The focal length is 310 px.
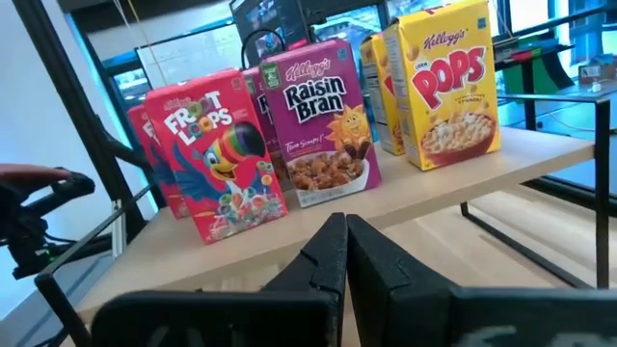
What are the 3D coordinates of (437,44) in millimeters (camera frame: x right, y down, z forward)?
(97, -102, 245)

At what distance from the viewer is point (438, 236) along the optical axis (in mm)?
440

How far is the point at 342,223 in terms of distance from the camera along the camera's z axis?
96 millimetres

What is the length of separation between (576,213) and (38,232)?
1046mm

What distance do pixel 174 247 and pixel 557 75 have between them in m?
4.637

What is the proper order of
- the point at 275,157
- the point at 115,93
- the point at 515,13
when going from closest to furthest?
the point at 275,157 < the point at 115,93 < the point at 515,13

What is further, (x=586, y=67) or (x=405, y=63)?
(x=586, y=67)

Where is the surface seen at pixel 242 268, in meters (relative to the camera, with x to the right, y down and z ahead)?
(-0.050, 0.066, 0.221)

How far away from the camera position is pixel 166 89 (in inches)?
9.04

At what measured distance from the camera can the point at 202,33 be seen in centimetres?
242.9

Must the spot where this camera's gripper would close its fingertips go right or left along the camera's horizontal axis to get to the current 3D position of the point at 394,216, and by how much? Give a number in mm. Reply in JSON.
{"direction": "right", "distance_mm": 49}

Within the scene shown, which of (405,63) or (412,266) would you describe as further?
(405,63)

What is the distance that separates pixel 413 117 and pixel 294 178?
0.366 feet

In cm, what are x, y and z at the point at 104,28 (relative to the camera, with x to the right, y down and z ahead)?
(-172.8, -120.7, 257.3)

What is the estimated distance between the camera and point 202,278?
0.218 metres

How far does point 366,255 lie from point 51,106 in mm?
2860

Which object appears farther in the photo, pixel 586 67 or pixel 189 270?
pixel 586 67

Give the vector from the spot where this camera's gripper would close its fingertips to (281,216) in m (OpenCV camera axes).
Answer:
(-0.038, 0.018, 0.161)

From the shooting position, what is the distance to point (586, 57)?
3930 mm

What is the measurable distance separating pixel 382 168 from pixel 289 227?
0.121m

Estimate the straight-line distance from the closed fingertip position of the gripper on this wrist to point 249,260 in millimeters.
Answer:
132

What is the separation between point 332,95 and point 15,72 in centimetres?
279.4

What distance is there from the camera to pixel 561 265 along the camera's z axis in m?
0.329

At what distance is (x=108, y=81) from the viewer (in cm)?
263.6

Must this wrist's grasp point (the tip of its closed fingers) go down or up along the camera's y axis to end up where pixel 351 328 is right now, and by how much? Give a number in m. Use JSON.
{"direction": "down", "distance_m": 0.142}

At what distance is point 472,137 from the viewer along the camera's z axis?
10.58 inches

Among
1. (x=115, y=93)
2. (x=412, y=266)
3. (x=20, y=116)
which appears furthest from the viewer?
(x=115, y=93)
